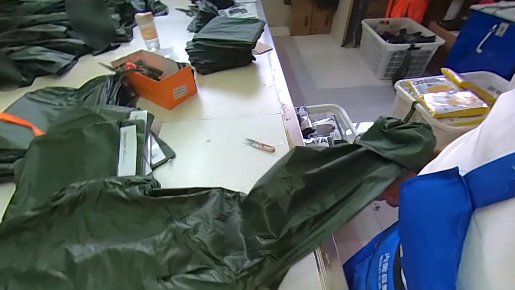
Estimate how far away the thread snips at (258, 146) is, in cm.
71.8
